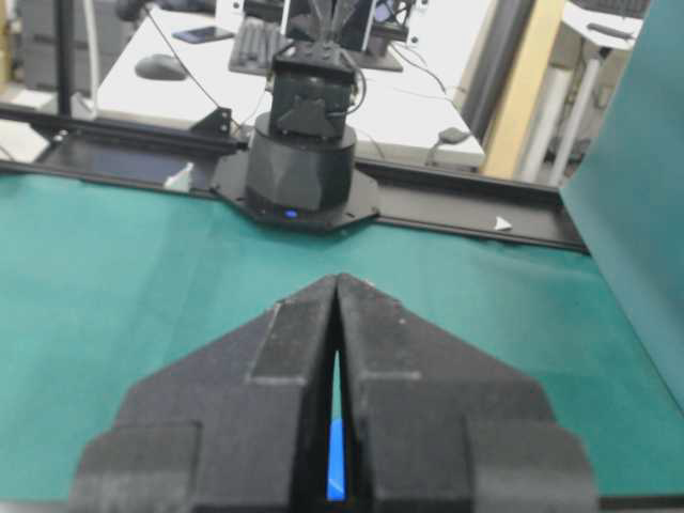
- measured depth of the surface at x=51, y=484: 459 mm
- distance from the surface at x=639, y=71 to the surface at x=51, y=484: 713 mm
- the surface at x=171, y=239 distance from the surface at x=26, y=196: 183 mm
- the surface at x=75, y=254 z distance from camera: 699 mm
- the surface at x=26, y=196 depth estimate: 786 mm
- range to the surface at x=639, y=71: 775 mm
- the surface at x=72, y=175 observed depth: 839 mm
